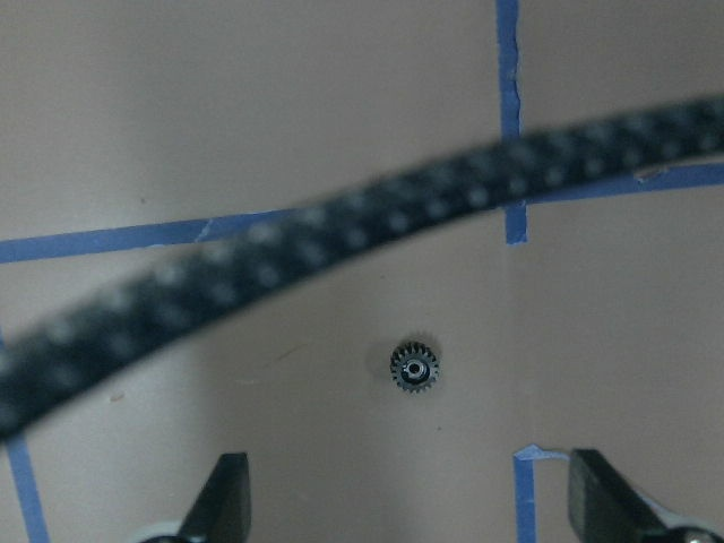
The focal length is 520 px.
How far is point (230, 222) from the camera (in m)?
0.233
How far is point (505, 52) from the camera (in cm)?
22.5
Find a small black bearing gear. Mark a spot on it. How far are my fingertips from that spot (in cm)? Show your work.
Where the fingertips would meet: pixel (405, 461), depth ≈ 16.0 cm
Small black bearing gear: pixel (413, 362), depth ≈ 24.2 cm
Ahead = object depth - fingertip depth = 24.2 - 16.0 = 8.2 cm
Right of the fingertips ≈ 1.0 cm
Down from the fingertips ≈ -1.6 cm
Distance = √(ahead² + right² + down²) = √(8.2² + 1.0² + (-1.6)²) = 8.4 cm
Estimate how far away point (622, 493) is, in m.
0.118
